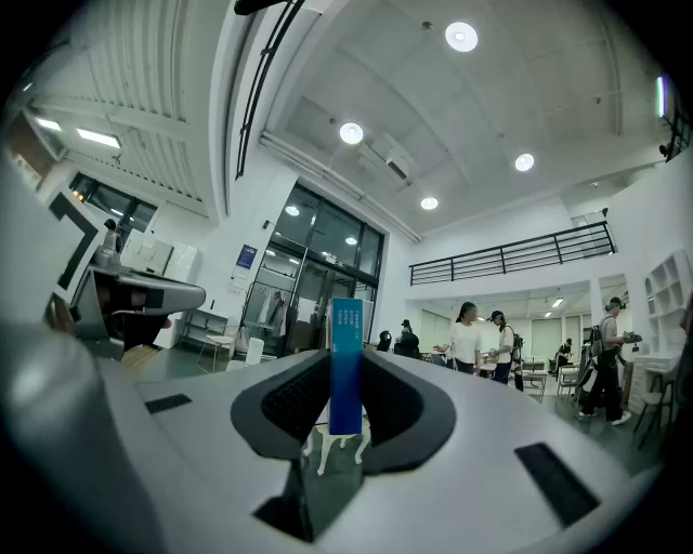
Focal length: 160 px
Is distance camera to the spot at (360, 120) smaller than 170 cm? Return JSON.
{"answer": false}

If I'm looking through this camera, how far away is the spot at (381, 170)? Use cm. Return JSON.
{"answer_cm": 369}

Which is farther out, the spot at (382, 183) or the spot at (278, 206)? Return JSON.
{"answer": "spot at (382, 183)"}

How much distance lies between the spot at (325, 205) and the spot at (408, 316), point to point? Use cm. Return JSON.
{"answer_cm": 426}

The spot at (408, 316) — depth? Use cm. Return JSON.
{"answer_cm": 507}

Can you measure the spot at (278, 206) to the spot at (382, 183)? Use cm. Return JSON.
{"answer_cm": 324}

